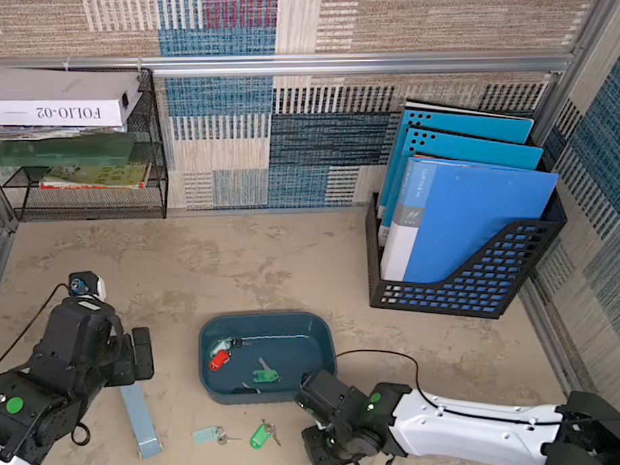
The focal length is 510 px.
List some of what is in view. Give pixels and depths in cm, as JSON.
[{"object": "black wire shelf rack", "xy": [45, 172], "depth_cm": 102.0}, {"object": "black mesh file holder", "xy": [482, 287], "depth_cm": 97.4}, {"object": "blue clip file folder", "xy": [450, 211], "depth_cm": 89.1}, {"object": "green book on shelf", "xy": [109, 148], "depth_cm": 104.6}, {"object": "colourful magazine on shelf", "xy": [101, 175], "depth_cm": 102.2}, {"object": "white folio box", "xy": [63, 95], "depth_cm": 83.0}]
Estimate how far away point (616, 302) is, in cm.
89.8
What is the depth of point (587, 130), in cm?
95.4
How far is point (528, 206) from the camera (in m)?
0.897
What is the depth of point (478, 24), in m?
0.927
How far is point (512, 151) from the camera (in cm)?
91.4
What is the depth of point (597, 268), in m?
0.940
